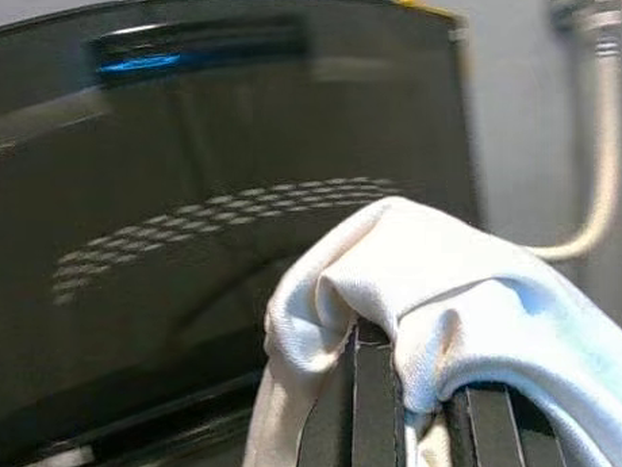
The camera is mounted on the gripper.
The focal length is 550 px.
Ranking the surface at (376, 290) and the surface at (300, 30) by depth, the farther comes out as the surface at (300, 30).
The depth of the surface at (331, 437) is 7 cm.
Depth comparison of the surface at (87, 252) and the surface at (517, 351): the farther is the surface at (87, 252).
